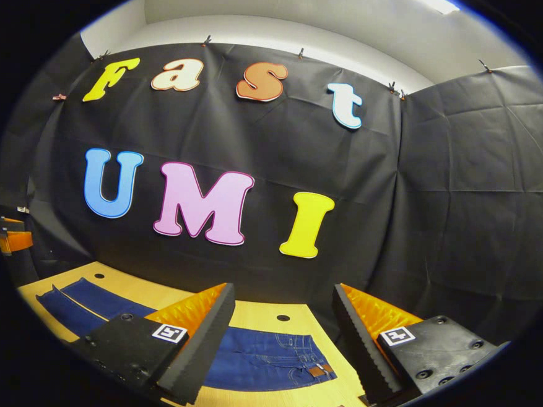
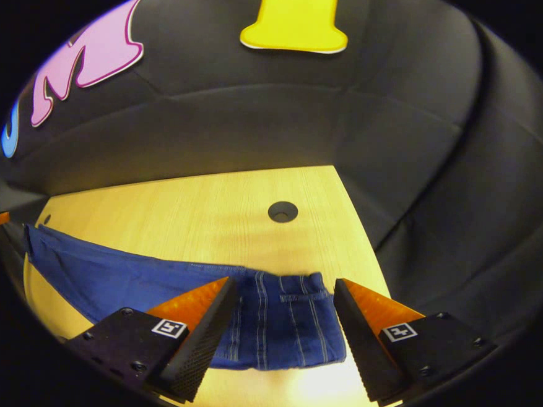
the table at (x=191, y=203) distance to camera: 35.9 cm
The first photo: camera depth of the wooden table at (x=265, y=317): 61.6 cm
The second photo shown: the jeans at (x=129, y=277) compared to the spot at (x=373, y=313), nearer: the spot at (x=373, y=313)
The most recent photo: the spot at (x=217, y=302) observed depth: 11.0 cm
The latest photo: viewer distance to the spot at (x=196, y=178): 42.1 cm
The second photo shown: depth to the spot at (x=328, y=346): 17.4 cm
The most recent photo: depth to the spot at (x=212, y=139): 34.0 cm
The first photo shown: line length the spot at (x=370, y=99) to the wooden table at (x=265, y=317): 120.2 cm
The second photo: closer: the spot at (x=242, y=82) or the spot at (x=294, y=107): the spot at (x=242, y=82)
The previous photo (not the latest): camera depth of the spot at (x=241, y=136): 70.9 cm
